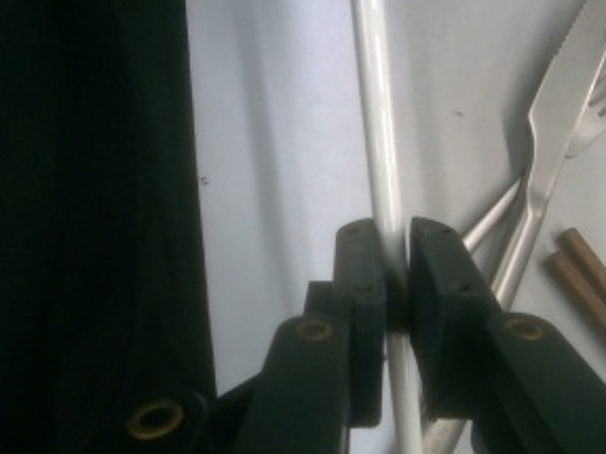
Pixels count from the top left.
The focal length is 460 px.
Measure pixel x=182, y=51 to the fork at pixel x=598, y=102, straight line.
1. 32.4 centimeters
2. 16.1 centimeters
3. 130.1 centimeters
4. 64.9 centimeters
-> 2
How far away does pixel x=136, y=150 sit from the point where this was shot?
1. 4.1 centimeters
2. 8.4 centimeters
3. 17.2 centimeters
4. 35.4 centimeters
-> 3
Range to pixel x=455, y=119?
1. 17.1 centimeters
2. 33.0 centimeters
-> 1
